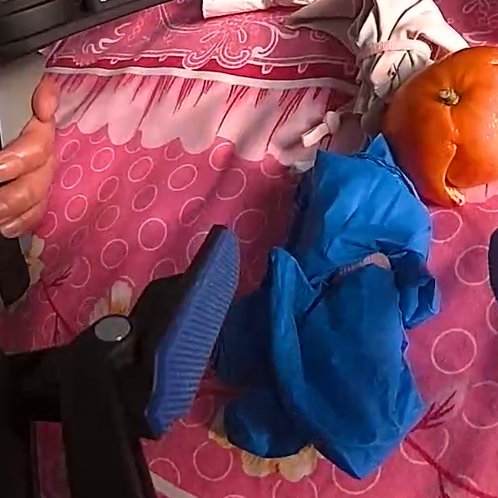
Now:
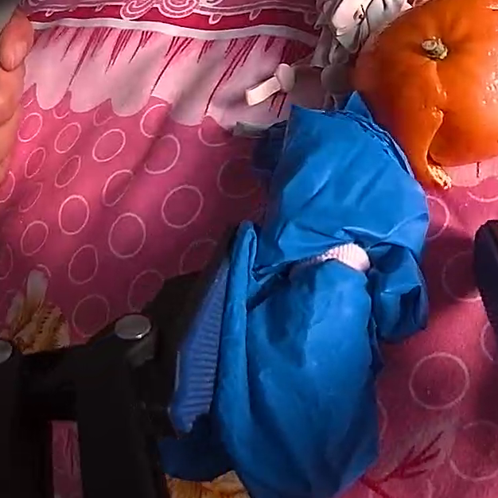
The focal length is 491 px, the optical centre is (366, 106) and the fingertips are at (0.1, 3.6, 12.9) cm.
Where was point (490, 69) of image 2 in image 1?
[491, 111]
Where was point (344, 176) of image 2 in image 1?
[370, 202]
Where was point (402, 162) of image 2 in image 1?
[411, 190]
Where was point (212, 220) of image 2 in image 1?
[271, 238]
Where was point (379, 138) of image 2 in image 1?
[393, 172]
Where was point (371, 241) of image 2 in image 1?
[393, 249]
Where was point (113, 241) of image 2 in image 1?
[189, 255]
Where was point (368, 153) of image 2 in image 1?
[385, 184]
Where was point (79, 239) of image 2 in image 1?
[158, 253]
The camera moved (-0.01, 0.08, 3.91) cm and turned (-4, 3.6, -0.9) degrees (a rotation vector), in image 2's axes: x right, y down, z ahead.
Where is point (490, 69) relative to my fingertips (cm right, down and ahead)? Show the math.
Match in image 1: (491, 111)
Lens distortion: small
Corrected for the turn = (491, 111) rotated by (4, -3.6, 0.9) degrees = (459, 79)
Parallax in x = 459 - 490 = -31 px
Pixels from centre = 459 - 366 = 93 px
Depth = (focal length · move right - pixels from centre · move ahead) / parallax = (491 · (-0.01) - 93 · 3.91) / (-31) = (-4.91 - 363.63) / (-31) = -368.54 / (-31) = 11.9 cm
Right of the camera = (x - centre x) · depth / focal length = (490 - 366) · 11.9 / 491 = 3.0 cm
Down from the camera = (y - centre y) · depth / focal length = (69 - 106) · 11.9 / 491 = -0.9 cm
Offset = (right, down, depth) - fingertips = (3.0, -0.9, 11.9) - (0.1, 3.6, 12.9) = (2.9, -4.5, -1.0) cm
Would closing now pinch that exact spot? no
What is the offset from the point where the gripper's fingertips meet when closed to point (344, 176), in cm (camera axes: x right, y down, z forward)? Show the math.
Match in image 1: (370, 202)
Lens distortion: small
Corrected for the turn = (370, 202) rotated by (4, -3.6, 0.9) degrees = (338, 167)
Parallax in y = 167 - 176 = -9 px, too small to triangulate
Depth by eye ≈ 11.0 cm
Right of the camera = (x - centre x) · depth / focal length = (344 - 366) · 11.0 / 491 = -0.5 cm
Down from the camera = (y - centre y) · depth / focal length = (176 - 106) · 11.0 / 491 = 1.6 cm
Offset = (right, down, depth) - fingertips = (-0.5, 1.6, 11.0) - (0.1, 3.6, 12.9) = (-0.6, -2.0, -1.9) cm
Would closing now pinch that exact spot? no
